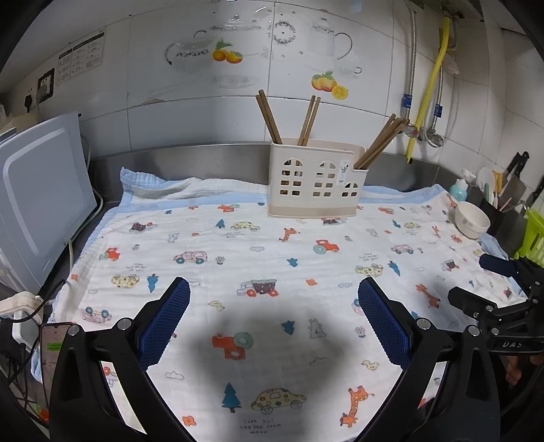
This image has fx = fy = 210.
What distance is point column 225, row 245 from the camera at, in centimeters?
About 32.7 centimeters
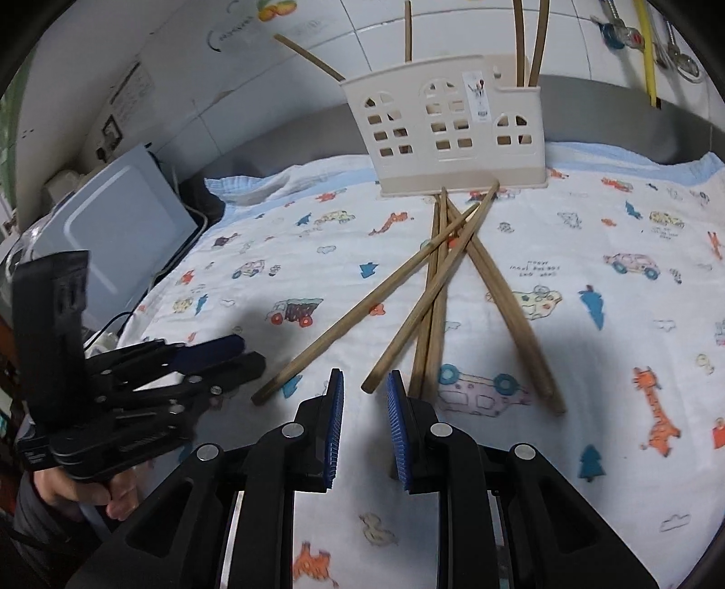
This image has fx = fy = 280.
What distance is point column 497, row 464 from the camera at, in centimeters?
About 6.7 centimeters
